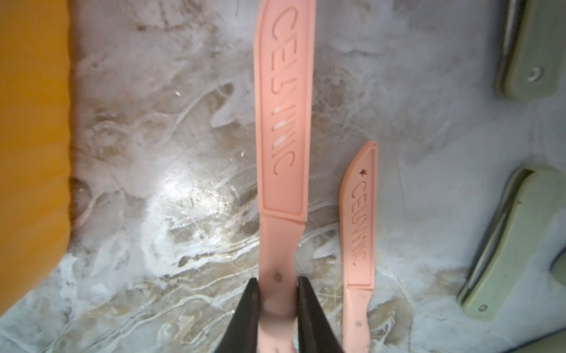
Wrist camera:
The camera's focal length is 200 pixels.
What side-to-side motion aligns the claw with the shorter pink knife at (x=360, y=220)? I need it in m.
Around 0.045 m to the right.
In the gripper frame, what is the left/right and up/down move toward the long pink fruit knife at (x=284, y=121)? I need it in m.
Shift 0.001 m to the right and 0.072 m up.
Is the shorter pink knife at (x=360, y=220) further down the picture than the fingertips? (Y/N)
N.
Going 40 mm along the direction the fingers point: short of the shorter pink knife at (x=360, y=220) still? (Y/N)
N.
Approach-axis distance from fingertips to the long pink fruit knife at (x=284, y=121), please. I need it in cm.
1.0 cm more.
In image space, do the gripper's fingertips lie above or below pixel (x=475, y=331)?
The gripper's fingertips appear above pixel (x=475, y=331) in the 2D image.
